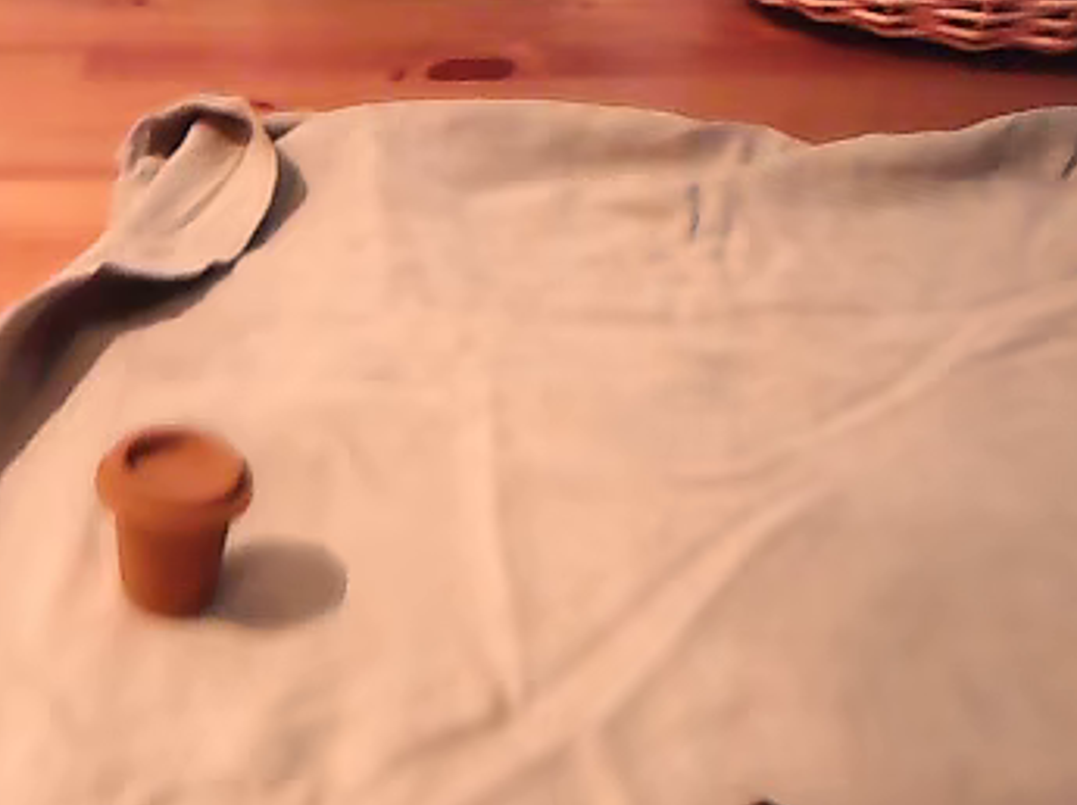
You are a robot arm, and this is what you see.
**Hey, which is nearer the camera, the reddish-brown coffee capsule or the cloth seen at <888, 485>?**
reddish-brown coffee capsule

**Distance from the reddish-brown coffee capsule seen at <173, 482> to the cloth seen at <888, 485> (centimeters)?**
16.6

**how wide the reddish-brown coffee capsule is (centimeters)?**
2.6

**Let me know the length of the reddish-brown coffee capsule. Report lengths in centimeters.**
3.7

